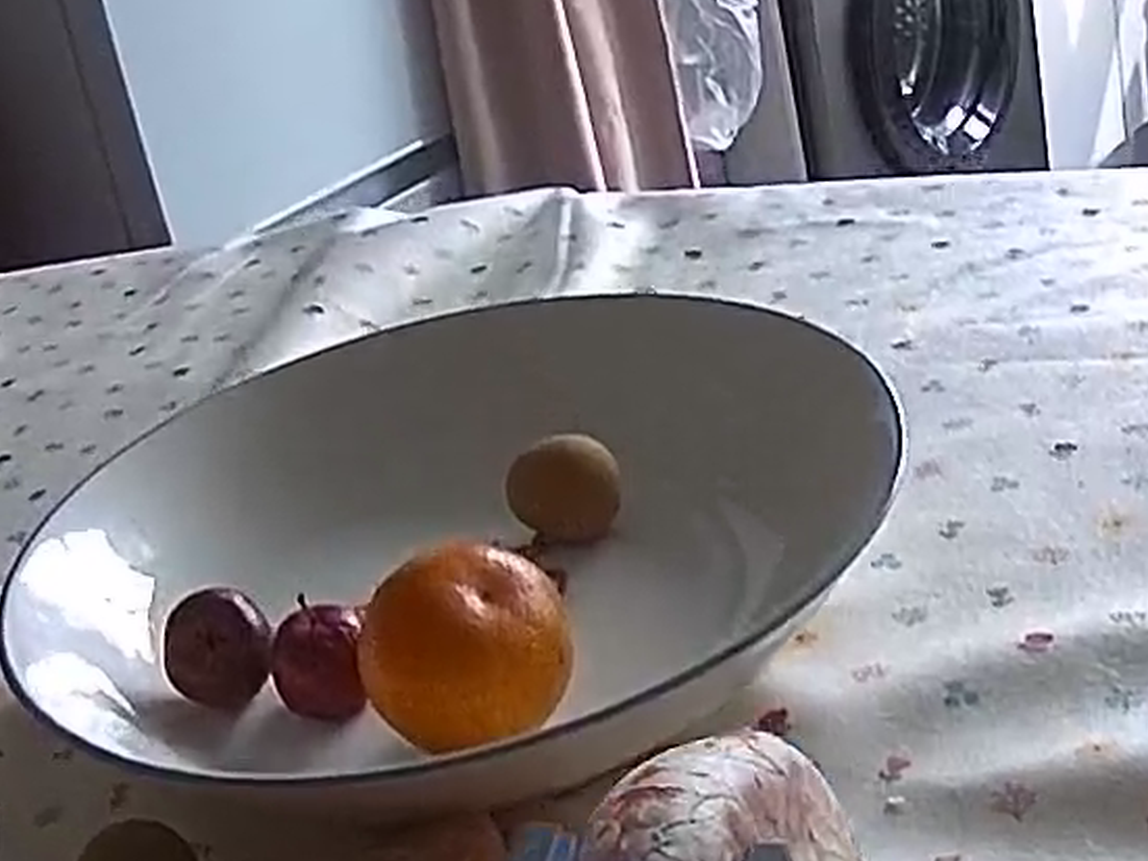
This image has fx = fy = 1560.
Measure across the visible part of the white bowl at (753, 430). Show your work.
True size ≈ 19.5 cm
Edges: (16, 691), (901, 438)
Size in pixels = √((901 − 16)² + (691 − 438)²) = 920 px
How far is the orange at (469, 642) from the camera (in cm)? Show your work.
True size ≈ 4.1 cm
Edges: (360, 664), (567, 623)
Size in pixels = √((567 − 360)² + (664 − 623)²) = 211 px
Depth = focal length × true size / size in pixels = 1560 × 4.1 / 211 = 30.3 cm
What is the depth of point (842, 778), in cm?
29.7
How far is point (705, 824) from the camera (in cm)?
13.5
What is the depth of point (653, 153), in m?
1.50
